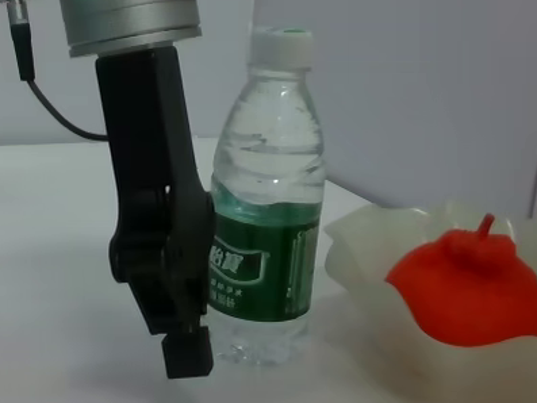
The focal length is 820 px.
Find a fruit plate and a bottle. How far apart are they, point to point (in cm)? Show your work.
Fruit plate: at (503, 373), depth ~ 38.3 cm
Bottle: at (269, 171), depth ~ 40.9 cm
Gap across the image ~ 14.0 cm
Depth gap = 40.9 - 38.3 = 2.6 cm
Total distance = sqrt(gap across the image**2 + depth gap**2) = sqrt(14.0**2 + 2.6**2) = 14.2 cm
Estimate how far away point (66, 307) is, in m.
0.49
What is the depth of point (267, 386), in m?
0.42
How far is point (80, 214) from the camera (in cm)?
65.3
